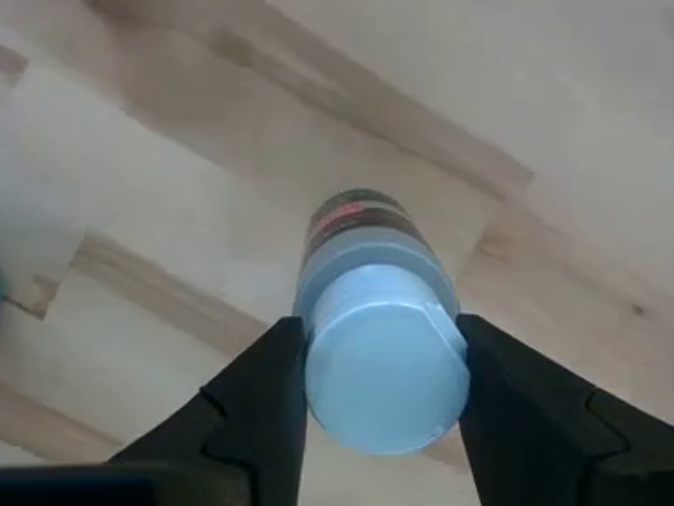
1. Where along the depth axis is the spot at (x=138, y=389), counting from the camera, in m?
0.234
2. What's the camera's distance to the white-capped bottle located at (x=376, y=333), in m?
0.090
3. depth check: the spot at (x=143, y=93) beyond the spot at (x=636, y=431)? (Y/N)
Y.
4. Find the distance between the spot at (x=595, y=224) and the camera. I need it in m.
0.214
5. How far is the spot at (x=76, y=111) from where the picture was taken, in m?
0.210
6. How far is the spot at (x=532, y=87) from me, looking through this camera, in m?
0.203
